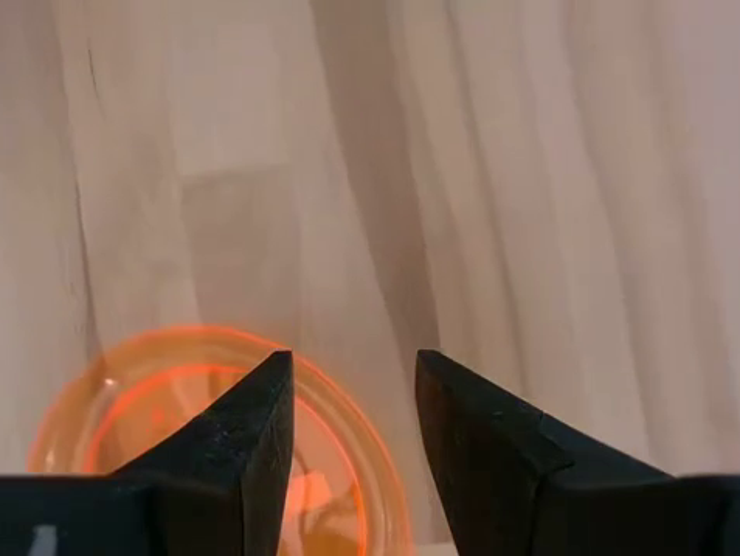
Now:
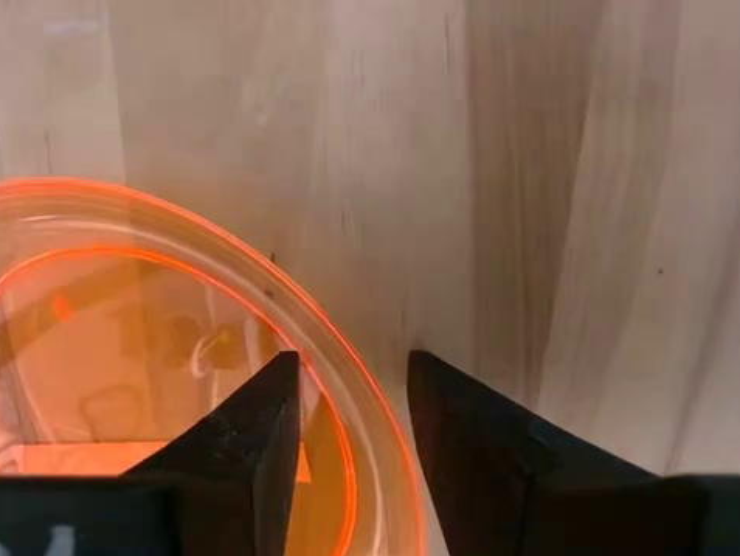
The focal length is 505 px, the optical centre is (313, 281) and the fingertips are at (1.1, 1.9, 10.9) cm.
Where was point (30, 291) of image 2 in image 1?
[140, 408]
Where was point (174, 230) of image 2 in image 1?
[230, 346]
